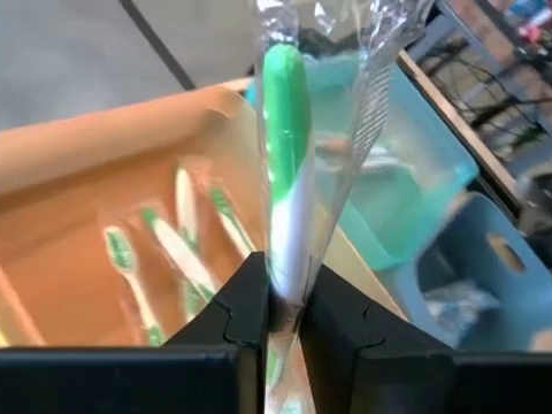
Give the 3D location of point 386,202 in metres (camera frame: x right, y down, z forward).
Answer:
(0.123, -0.004, 0.430)

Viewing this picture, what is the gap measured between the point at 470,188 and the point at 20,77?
1.330 metres

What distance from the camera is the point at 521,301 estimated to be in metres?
0.393

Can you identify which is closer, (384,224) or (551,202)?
(384,224)

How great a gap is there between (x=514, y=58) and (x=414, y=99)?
117.8cm

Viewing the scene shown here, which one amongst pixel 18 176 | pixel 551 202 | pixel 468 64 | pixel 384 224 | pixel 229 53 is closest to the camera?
pixel 18 176

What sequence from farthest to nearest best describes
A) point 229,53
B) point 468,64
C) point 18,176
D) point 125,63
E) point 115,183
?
point 468,64 > point 229,53 > point 125,63 > point 115,183 > point 18,176

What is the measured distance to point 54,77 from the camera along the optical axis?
4.020ft

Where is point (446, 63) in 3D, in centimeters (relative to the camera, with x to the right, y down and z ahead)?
(109.5, -92.4, 249.7)

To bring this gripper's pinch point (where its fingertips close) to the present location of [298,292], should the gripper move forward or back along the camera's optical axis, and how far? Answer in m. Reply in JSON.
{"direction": "back", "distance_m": 0.024}

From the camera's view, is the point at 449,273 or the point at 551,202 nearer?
the point at 449,273

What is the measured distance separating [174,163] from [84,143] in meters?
0.079

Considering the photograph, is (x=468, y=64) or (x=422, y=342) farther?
(x=468, y=64)

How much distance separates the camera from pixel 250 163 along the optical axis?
0.925ft

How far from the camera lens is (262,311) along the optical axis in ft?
0.228

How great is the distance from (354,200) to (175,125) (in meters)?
0.208

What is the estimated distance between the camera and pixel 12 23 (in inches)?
48.46

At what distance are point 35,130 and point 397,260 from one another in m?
0.240

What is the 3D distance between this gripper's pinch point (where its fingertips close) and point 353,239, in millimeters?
178

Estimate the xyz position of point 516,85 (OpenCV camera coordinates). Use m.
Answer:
(0.849, -0.429, 1.388)

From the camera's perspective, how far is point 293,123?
0.234ft

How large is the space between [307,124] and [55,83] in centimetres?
143.9

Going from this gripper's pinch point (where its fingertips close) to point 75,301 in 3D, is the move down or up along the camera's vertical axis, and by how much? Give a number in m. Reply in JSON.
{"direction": "down", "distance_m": 0.033}

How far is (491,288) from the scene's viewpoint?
1.338 feet

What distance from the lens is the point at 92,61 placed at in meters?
1.354

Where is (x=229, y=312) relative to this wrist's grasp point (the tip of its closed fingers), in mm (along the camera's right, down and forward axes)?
(-9, 0, -42)

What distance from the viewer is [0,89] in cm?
109.7
